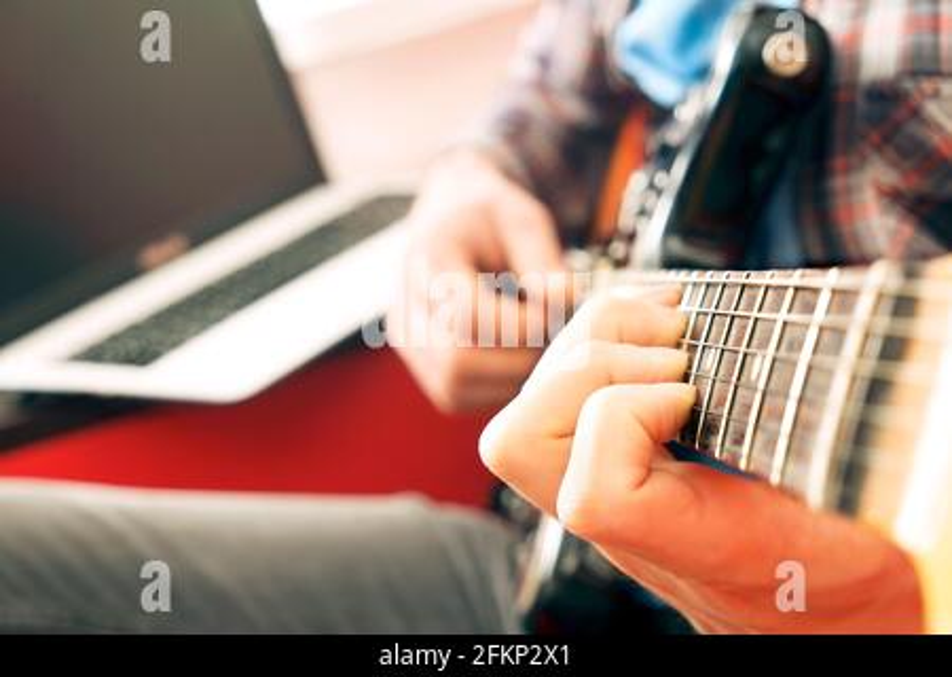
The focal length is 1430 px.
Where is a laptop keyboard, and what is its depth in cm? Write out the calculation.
Location: (246, 284)
Edges: (77, 360), (411, 199)
Size in pixels = sqrt((411 - 77)^2 + (360 - 199)^2) = 371 px
Actual size ≈ 24.0 cm
Distance from the camera = focal length * actual size / size in pixels = 1430 * 24.0 / 371 = 92.5 cm
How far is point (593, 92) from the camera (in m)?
0.921
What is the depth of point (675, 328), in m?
0.501
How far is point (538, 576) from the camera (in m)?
0.792
